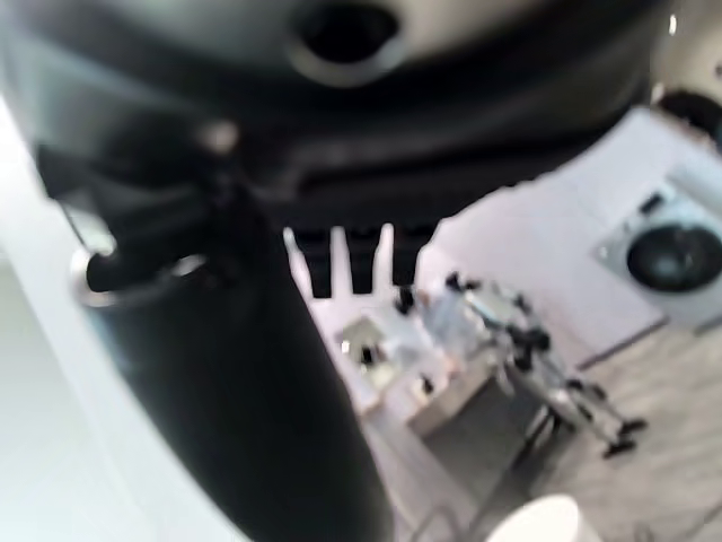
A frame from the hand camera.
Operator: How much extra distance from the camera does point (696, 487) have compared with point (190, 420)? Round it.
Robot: 0.86 m
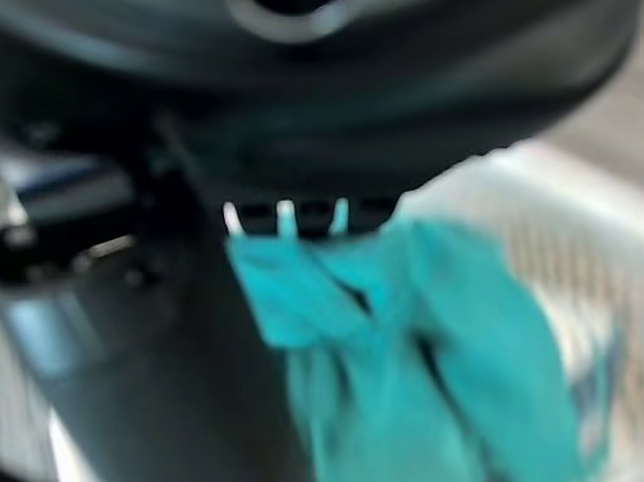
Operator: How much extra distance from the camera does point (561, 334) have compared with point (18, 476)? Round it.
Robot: 0.04 m
